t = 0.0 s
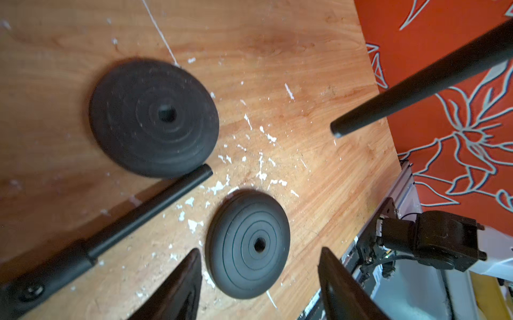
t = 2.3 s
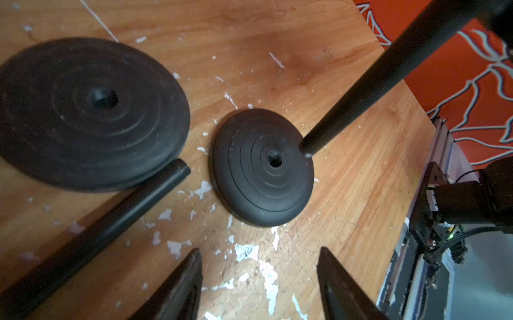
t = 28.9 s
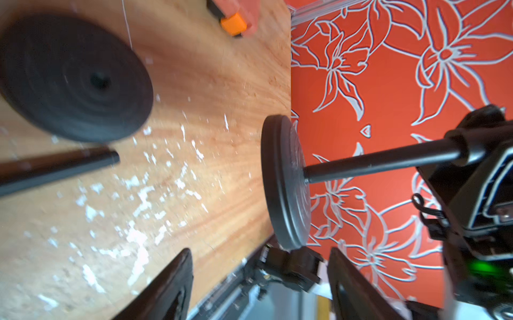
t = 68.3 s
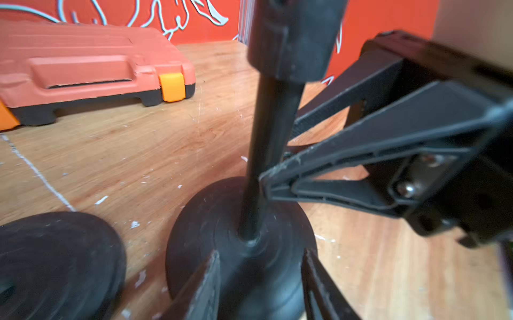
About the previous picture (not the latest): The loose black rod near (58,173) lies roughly 18.4 cm from the fingertips.
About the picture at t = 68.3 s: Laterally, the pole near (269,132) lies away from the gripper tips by 0.4 cm right.
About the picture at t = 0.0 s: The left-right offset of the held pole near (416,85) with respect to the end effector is 9.9 cm right.
